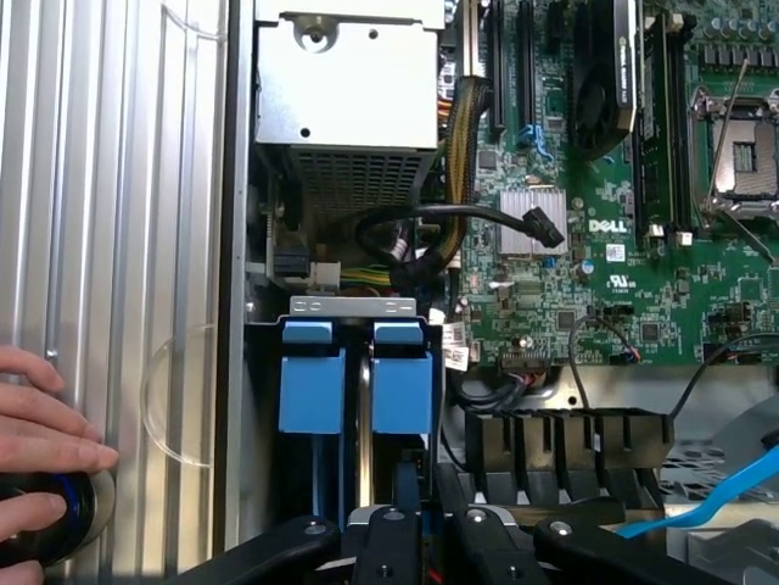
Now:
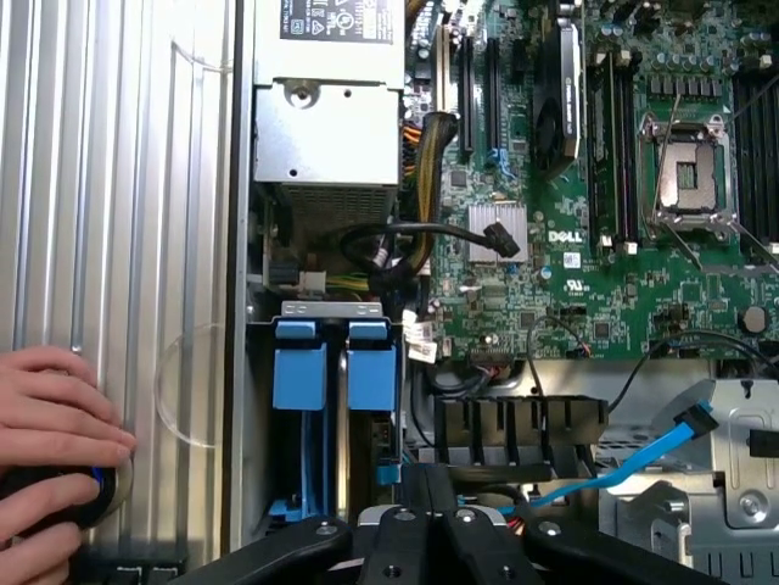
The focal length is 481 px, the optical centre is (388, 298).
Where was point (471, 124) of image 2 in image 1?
[502, 98]
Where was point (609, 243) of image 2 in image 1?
[660, 232]
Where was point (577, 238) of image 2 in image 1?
[621, 228]
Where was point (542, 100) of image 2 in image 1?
[586, 68]
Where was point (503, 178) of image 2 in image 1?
[537, 159]
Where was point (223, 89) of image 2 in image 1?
[219, 59]
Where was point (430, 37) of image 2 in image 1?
[455, 1]
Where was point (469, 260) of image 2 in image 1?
[500, 252]
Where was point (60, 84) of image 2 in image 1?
[34, 52]
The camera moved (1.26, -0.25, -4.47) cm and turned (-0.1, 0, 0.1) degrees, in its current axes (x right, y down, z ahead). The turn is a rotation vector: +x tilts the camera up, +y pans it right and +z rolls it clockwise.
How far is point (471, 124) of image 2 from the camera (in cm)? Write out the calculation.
In image 1: (502, 98)
Lens distortion: small
Corrected for the turn = (502, 98) rotated by (0.1, 0, -0.1) degrees = (502, 97)
Parallax in x = 502 - 471 = 31 px
Pixels from centre = 502 - 388 = 114 px
Depth = (focal length * move right - pixels from centre * move ahead) / parallax = (481 * 1.26 - 114 * (-4.47)) / 31 = (606.06 - (-509.58)) / 31 = 1115.64 / 31 = 36.0 cm
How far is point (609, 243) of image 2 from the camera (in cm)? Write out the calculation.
In image 1: (660, 232)
Lens distortion: small
Corrected for the turn = (660, 232) rotated by (0.1, 0, -0.1) degrees = (660, 231)
Parallax in x = 660 - 609 = 51 px
Pixels from centre = 660 - 388 = 272 px
Depth = (focal length * move right - pixels from centre * move ahead) / parallax = (481 * 1.26 - 272 * (-4.47)) / 51 = (606.06 - (-1215.84)) / 51 = 1821.9 / 51 = 35.7 cm
